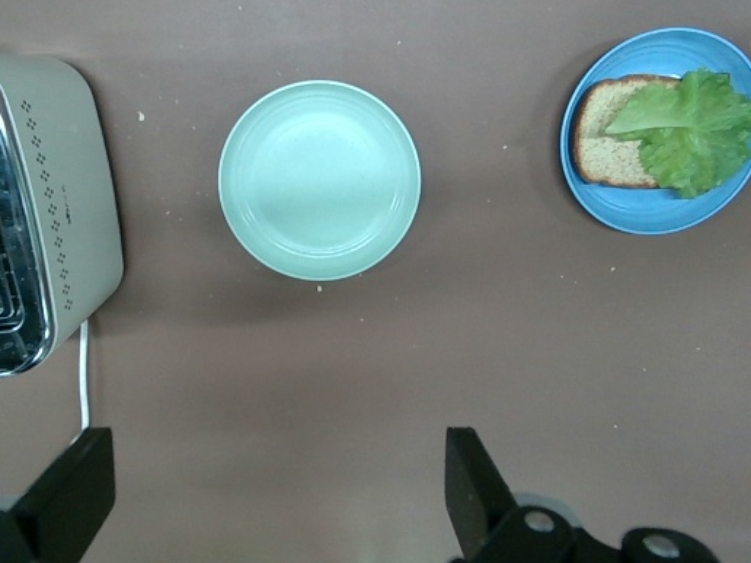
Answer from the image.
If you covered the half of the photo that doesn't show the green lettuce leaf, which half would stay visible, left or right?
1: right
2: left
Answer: 1: right
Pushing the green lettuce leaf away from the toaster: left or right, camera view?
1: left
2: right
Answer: 2: right
